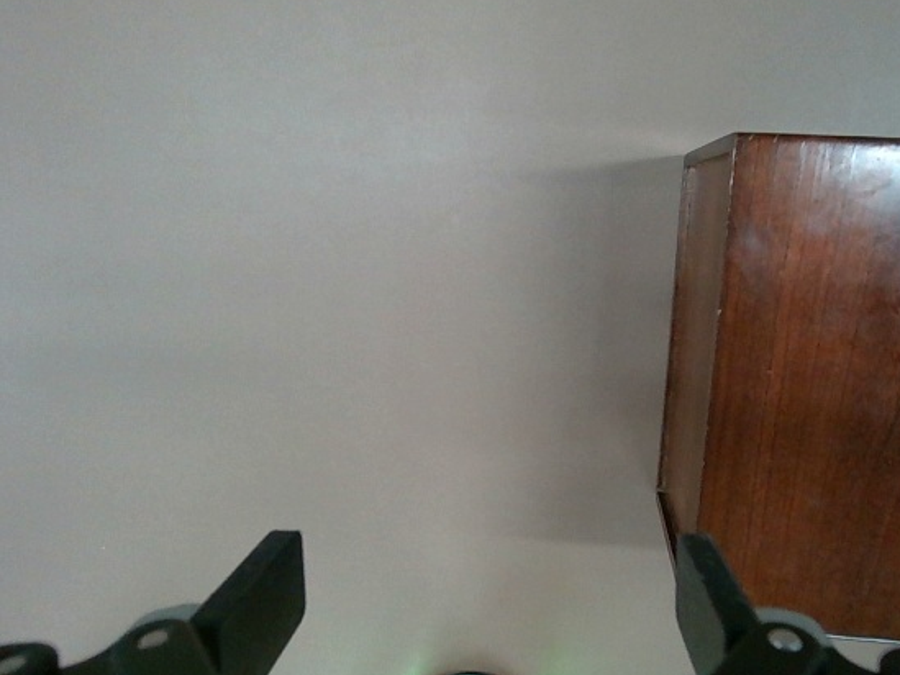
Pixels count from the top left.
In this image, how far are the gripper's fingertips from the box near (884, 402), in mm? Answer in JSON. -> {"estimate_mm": 347}
